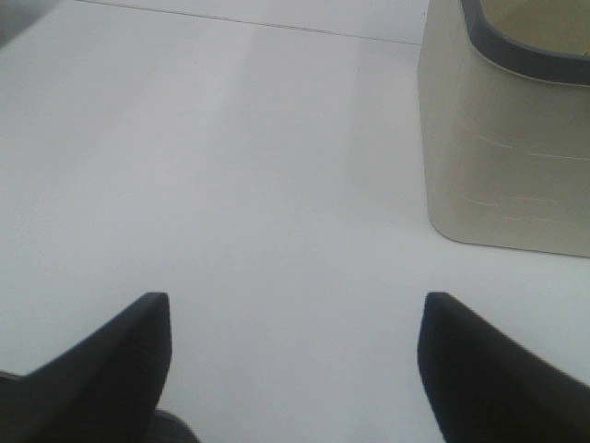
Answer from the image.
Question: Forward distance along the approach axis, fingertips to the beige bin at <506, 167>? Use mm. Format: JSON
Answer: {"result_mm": 234}

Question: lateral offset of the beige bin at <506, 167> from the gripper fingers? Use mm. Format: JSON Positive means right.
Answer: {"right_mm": 165}

